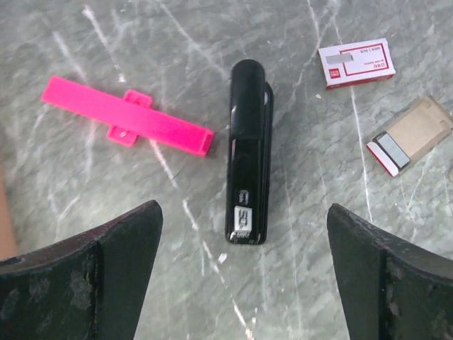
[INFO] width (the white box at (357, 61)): 0.04 m
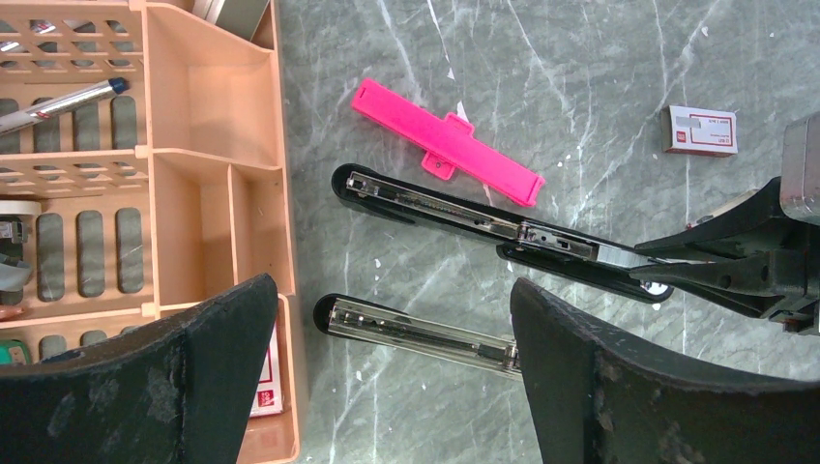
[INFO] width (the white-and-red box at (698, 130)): 0.04 m
